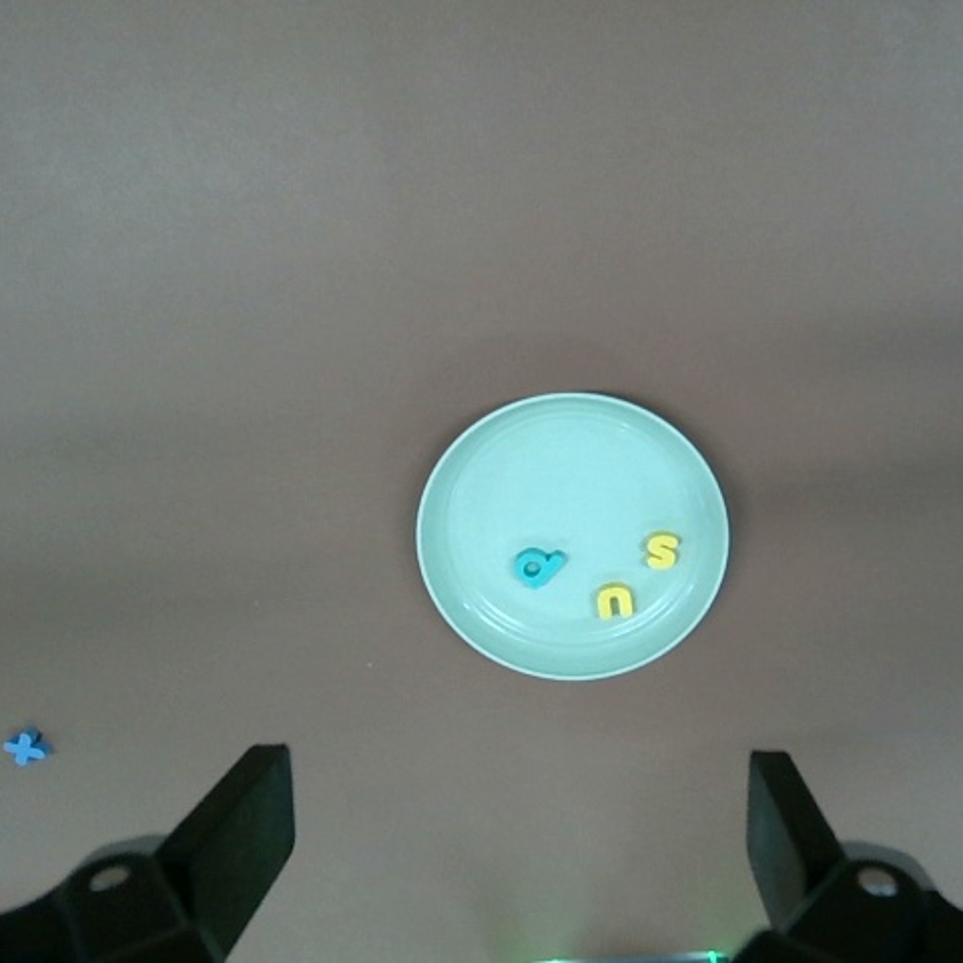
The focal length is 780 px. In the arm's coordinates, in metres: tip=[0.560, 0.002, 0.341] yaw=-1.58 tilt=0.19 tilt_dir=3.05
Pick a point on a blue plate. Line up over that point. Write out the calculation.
Blue plate: at (570, 516)
Spot straight below the gripper: (563, 417)
Error right in the picture ≈ 0.004 m
Error up in the picture ≈ -0.068 m
Picture right, in the arm's axes = (cos(yaw), sin(yaw)) = (cos(-1.58), sin(-1.58)) = (-0.009, -1.000)
Picture up, in the arm's axes = (-sin(yaw), cos(yaw)) = (1.000, -0.009)
Move = error right × picture right + error up × picture up = 0.004 × (-0.009, -1.000) + (-0.068) × (1.000, -0.009) = (-0.068, -0.003) m
Target = tip + move = (0.560, 0.002) + (-0.068, -0.003) = (0.492, -0.001) m
Distance to move = √((-0.068)² + (-0.003)²) = 0.068 m
Lined up before moving (within 0.02 m)? 0.068 ≥ 0.02, so no
